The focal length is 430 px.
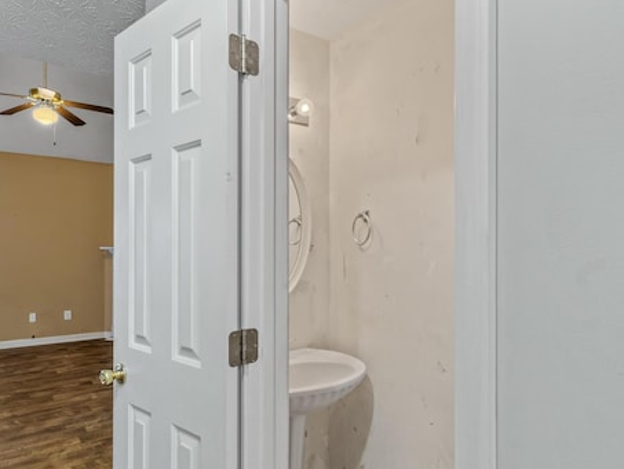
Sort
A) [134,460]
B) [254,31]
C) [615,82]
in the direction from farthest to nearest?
[134,460], [254,31], [615,82]

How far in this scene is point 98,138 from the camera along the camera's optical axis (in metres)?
6.16

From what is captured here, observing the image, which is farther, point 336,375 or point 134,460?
point 336,375

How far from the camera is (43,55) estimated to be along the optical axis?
2353 millimetres

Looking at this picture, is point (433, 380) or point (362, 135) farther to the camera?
point (362, 135)

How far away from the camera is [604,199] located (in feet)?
1.62

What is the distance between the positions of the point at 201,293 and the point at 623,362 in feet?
3.08

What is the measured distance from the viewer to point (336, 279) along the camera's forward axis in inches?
91.1

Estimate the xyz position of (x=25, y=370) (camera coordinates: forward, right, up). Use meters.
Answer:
(4.79, -3.13, -1.48)

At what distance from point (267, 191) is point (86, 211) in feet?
19.9

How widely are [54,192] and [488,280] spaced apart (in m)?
6.75

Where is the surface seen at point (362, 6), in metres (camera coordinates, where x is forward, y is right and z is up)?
(2.01, 0.24, 1.06)

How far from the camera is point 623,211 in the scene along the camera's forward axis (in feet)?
1.56

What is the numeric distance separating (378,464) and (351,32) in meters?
2.13

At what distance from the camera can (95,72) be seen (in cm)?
257

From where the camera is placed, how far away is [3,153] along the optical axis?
5690mm

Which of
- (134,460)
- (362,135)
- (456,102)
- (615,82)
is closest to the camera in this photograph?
(615,82)

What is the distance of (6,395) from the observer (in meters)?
4.01

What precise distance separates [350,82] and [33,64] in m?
4.38

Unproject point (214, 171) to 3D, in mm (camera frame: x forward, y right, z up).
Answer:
(1129, -253, 162)

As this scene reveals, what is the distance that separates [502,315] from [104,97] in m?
5.98

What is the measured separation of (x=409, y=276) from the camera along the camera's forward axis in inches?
76.9

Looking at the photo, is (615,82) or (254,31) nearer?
(615,82)
